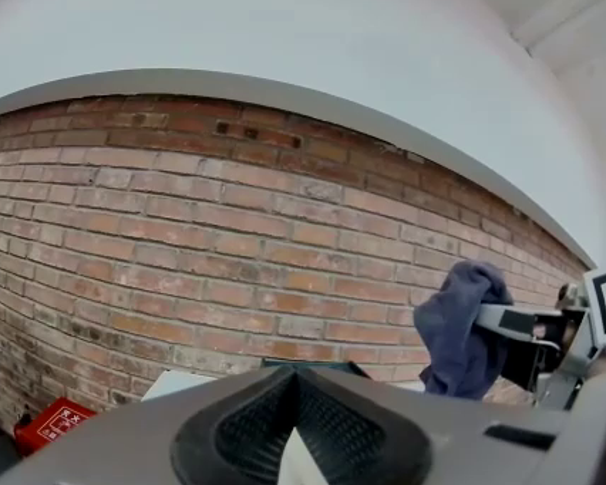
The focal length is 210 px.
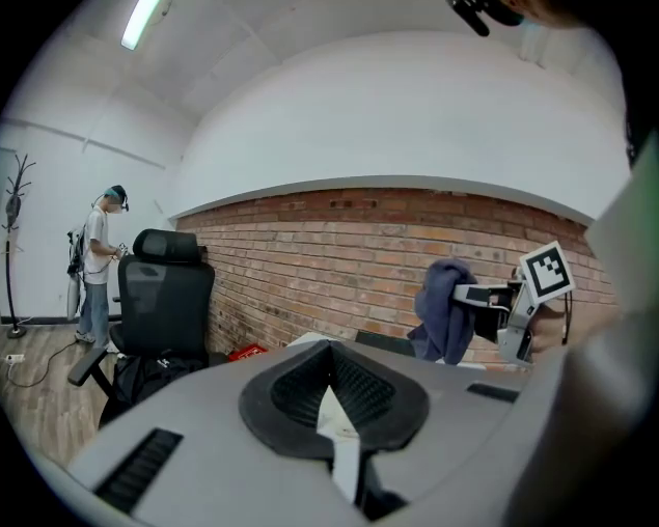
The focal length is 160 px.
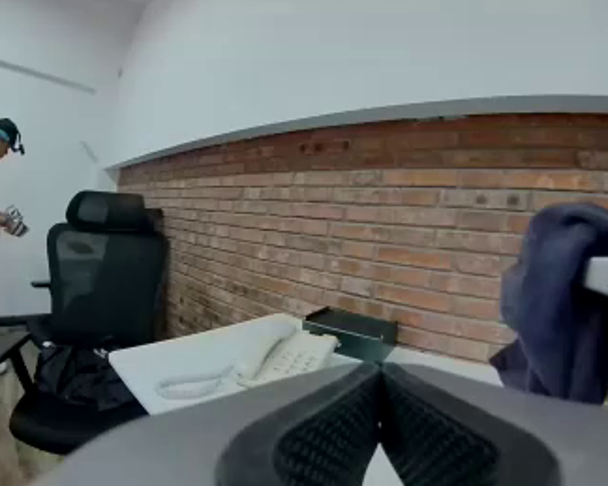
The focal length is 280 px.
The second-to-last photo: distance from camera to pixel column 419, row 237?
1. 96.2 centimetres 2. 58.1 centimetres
2. 58.1 centimetres
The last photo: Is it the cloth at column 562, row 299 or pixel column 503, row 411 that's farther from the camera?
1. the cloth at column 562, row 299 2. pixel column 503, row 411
1. the cloth at column 562, row 299
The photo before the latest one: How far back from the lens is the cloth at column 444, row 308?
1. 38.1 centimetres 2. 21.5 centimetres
2. 21.5 centimetres
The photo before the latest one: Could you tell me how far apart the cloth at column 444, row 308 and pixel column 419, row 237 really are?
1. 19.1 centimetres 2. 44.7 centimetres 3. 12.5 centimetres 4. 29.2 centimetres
2. 44.7 centimetres
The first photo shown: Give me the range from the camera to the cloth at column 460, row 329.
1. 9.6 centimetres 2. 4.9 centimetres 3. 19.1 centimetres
3. 19.1 centimetres
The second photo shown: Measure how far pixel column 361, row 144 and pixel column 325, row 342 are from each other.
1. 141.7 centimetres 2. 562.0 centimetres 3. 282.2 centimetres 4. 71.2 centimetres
4. 71.2 centimetres
